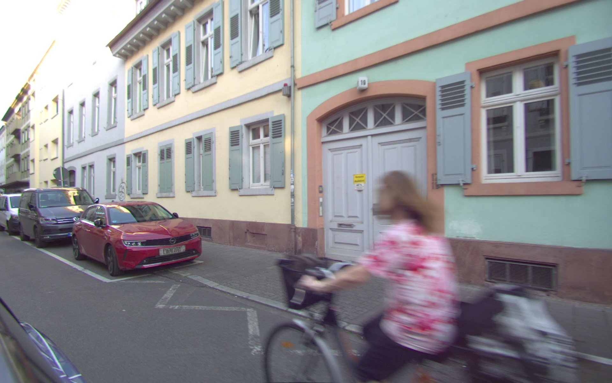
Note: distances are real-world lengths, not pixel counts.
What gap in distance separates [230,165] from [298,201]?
9.15 ft

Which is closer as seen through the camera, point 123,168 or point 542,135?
point 542,135

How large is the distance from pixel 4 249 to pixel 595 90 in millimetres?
15577

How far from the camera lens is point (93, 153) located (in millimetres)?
17879

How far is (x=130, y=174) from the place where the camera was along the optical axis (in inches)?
563

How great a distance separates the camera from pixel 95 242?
22.2 feet

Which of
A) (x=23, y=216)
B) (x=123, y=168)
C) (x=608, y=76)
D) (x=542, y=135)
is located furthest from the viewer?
(x=123, y=168)

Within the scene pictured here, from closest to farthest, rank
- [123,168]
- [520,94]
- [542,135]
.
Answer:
[520,94], [542,135], [123,168]

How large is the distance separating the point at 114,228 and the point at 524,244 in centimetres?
735

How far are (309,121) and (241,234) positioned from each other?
370 centimetres

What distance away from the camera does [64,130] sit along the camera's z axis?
22.4 metres

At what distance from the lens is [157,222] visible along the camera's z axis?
7244 mm

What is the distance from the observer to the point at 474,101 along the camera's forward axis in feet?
16.6

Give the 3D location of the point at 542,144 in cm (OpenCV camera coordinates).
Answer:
(698, -130, 918)

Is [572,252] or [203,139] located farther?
[203,139]

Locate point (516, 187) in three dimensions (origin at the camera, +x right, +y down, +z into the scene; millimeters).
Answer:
(3187, -42, 4703)

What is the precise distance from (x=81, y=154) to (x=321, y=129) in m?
18.7

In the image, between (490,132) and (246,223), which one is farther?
(246,223)

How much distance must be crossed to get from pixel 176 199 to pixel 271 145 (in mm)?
5272

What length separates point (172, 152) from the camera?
1177 cm

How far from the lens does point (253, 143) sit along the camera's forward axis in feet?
29.5

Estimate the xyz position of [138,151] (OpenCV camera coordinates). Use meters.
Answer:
(-7.07, -1.66, 13.84)

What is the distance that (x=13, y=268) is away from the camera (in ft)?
24.0
